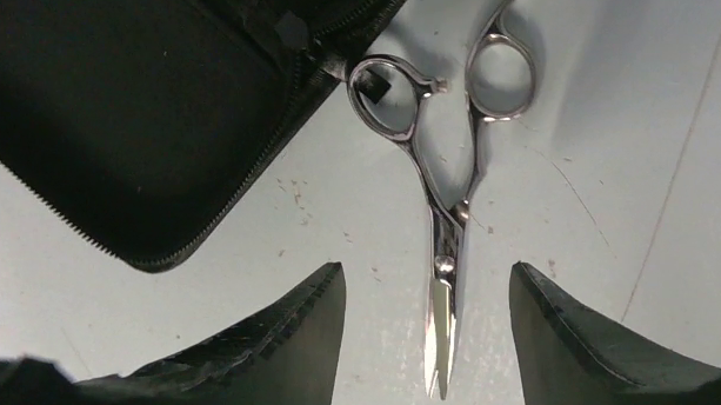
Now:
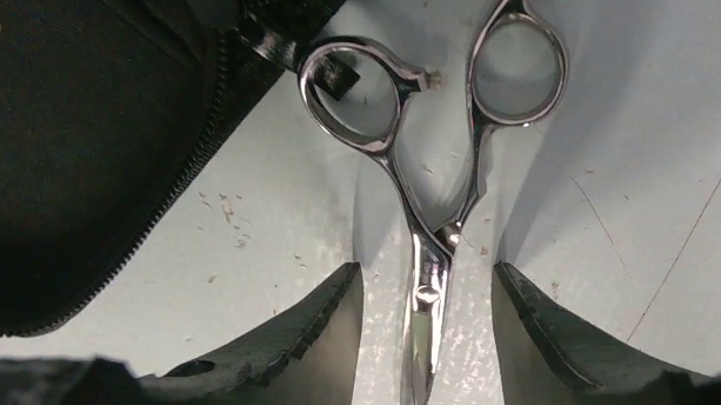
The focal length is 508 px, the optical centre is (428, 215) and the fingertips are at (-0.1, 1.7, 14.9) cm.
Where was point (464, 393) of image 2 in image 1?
[482, 371]
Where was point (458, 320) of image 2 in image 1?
[473, 296]
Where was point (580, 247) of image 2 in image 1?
[568, 227]
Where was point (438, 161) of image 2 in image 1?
[450, 152]
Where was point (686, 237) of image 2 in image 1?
[657, 218]
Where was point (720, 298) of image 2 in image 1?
[699, 279]
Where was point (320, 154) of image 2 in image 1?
[363, 147]
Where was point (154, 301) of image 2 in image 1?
[237, 271]
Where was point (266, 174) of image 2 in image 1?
[324, 164]
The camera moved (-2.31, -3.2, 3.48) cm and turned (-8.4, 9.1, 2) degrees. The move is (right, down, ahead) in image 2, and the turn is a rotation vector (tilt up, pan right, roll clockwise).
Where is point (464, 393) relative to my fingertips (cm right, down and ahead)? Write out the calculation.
Match in image 1: (482, 371)
Lens distortion: small
Without the rotation = (482, 371) rotated by (8.4, -9.1, -2) degrees = (404, 291)
Shift in y = 291 - 393 = -102 px
Pixels from centre = 291 - 215 = 76 px
Depth = (focal length * move down - pixels from centre * move ahead) / shift = (508 * (-3.2) - 76 * 3.48) / (-102) = (-1625.6 - 264.48) / (-102) = -1890.08 / (-102) = 18.5 cm
Right of the camera = (x - centre x) * depth / focal length = (464 - 428) * 18.5 / 508 = 1.3 cm
Down from the camera = (y - centre y) * depth / focal length = (393 - 215) * 18.5 / 508 = 6.5 cm
From the fingertips = (right, down, depth) - fingertips = (1.3, 6.5, 18.5) - (-0.1, 1.7, 14.9) = (1.4, 4.8, 3.6) cm
Would the fingertips close on that exact spot? no
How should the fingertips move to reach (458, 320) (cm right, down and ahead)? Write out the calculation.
Match in image 1: (473, 296)
Lens distortion: small
Without the rotation = (473, 296) rotated by (8.4, -9.1, -2) degrees = (393, 220)
Shift in y = 220 - 320 = -100 px
Pixels from centre = 220 - 215 = 5 px
Depth = (focal length * move down - pixels from centre * move ahead) / shift = (508 * (-3.2) - 5 * 3.48) / (-100) = (-1625.6 - 17.4) / (-100) = -1643 / (-100) = 16.4 cm
Right of the camera = (x - centre x) * depth / focal length = (458 - 428) * 16.4 / 508 = 1.0 cm
Down from the camera = (y - centre y) * depth / focal length = (320 - 215) * 16.4 / 508 = 3.4 cm
From the fingertips = (right, down, depth) - fingertips = (1.0, 3.4, 16.4) - (-0.1, 1.7, 14.9) = (1.1, 1.7, 1.5) cm
Would the fingertips close on that exact spot? no
